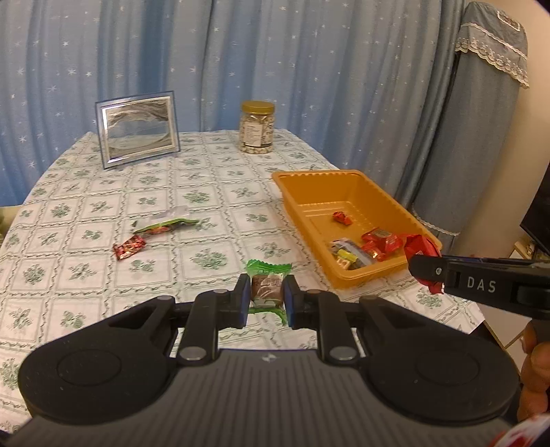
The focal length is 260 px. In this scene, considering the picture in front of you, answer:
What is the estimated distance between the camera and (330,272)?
1.127ft

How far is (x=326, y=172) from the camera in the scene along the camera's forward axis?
1.730 feet

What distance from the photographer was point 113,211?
43.5 cm

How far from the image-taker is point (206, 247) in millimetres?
397

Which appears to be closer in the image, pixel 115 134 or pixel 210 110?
pixel 115 134

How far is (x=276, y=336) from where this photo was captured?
0.927ft

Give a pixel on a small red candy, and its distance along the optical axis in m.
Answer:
(129, 248), 0.353 m

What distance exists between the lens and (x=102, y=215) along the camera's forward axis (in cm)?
41.8

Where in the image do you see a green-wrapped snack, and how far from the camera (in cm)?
(267, 287), 14.3 cm

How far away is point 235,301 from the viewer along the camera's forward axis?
0.101 metres

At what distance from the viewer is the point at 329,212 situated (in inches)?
20.28

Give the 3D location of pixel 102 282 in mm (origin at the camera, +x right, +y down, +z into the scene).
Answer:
(-235, 92, 303)

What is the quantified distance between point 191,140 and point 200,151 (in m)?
0.112

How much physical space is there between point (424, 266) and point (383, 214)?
1.070ft

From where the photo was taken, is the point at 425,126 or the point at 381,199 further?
the point at 425,126

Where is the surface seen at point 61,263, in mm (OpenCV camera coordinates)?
(-331, 74, 308)

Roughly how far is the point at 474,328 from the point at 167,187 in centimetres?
64.1

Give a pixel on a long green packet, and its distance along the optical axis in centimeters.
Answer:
[166,222], 40.0 centimeters

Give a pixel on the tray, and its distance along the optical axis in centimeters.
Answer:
[388,203], 45.8 centimeters

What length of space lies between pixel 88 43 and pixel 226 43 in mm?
495

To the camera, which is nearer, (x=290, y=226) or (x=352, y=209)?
(x=290, y=226)

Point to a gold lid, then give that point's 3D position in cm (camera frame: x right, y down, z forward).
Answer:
(257,107), at (-2.8, -30.1, 66.0)
